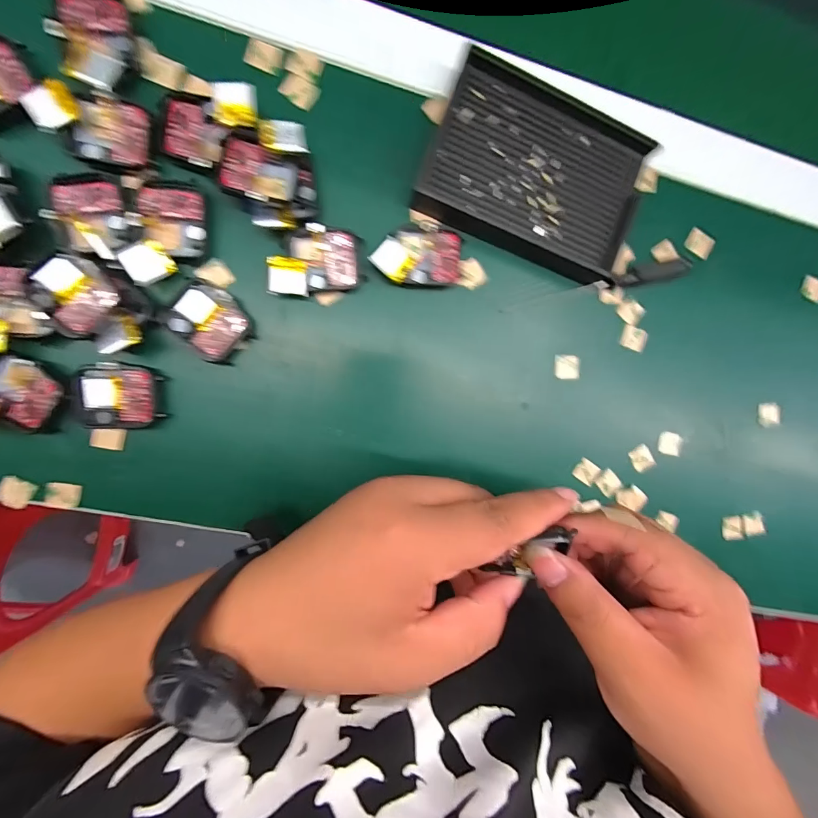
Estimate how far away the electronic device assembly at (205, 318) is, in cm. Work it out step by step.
Opposite edges: (181, 295), (241, 347)
True span ≈ 4.8 cm
Span in the image = √((241 − 181)² + (347 − 295)²) = 79 px
Focal length ≈ 390 px
Depth = focal length × true span ÷ span in the image = 390 × 4.8 ÷ 79 = 23.7 cm
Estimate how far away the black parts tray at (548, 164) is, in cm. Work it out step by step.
Opposite edges: (436, 129), (633, 215)
True span ≈ 13.6 cm
Span in the image = √((633 − 436)² + (215 − 129)²) = 215 px
Depth = focal length × true span ÷ span in the image = 390 × 13.6 ÷ 215 = 24.7 cm
